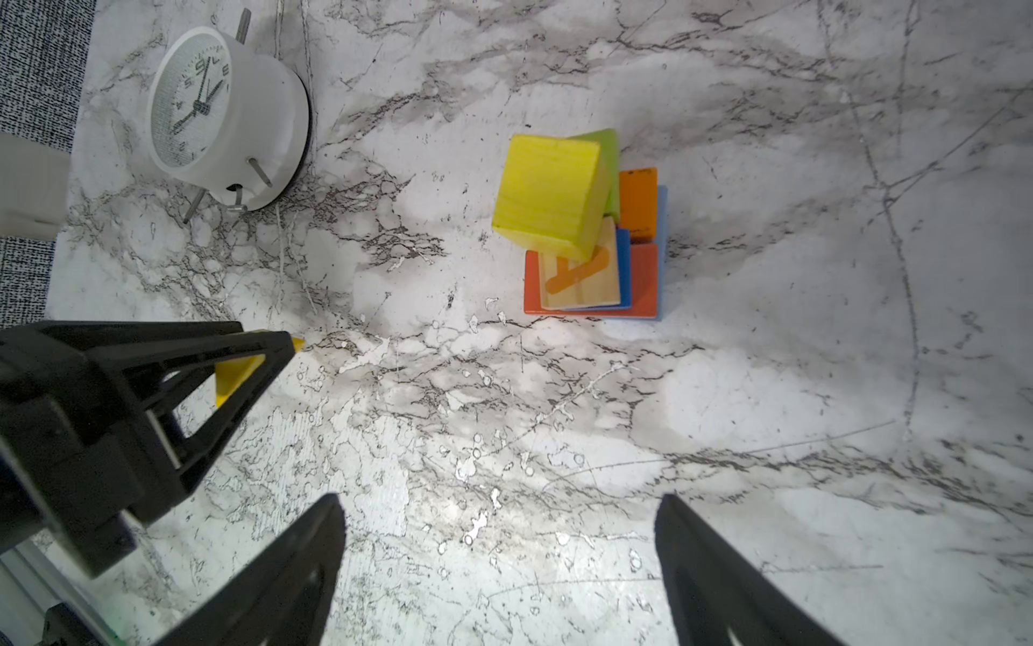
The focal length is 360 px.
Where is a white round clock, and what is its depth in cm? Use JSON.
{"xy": [227, 106], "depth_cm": 23.4}
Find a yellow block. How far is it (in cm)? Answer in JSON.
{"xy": [231, 378], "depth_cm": 19.1}
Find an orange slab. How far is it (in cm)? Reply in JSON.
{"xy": [636, 180], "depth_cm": 15.9}
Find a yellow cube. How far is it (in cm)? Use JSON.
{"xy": [554, 189], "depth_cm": 11.2}
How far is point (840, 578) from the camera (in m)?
0.148
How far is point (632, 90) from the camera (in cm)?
19.1
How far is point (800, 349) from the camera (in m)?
0.157
